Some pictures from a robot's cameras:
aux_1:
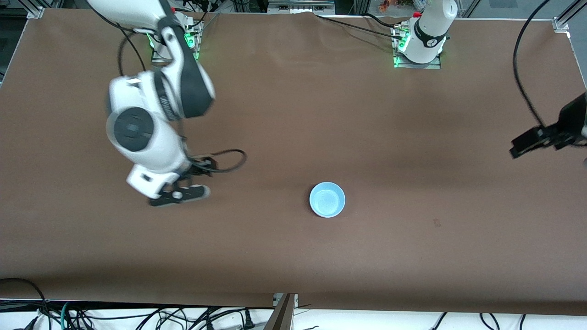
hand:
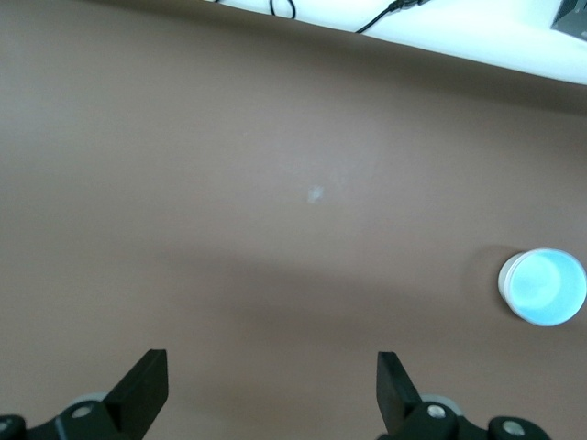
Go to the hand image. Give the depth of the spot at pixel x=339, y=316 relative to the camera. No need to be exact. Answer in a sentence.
The scene depth at the spot at pixel x=339, y=316 is 62 centimetres.
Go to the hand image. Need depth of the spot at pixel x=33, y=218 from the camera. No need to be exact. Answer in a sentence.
The z-distance from the camera to the spot at pixel x=33, y=218 is 64 centimetres.
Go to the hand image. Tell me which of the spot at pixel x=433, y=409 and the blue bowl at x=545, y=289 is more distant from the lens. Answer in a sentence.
In terms of distance to the camera, between the spot at pixel x=433, y=409 and the blue bowl at x=545, y=289 the larger belongs to the blue bowl at x=545, y=289.
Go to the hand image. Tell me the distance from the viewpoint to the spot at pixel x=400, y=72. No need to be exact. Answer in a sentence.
The spot at pixel x=400, y=72 appears at a camera distance of 60 centimetres.
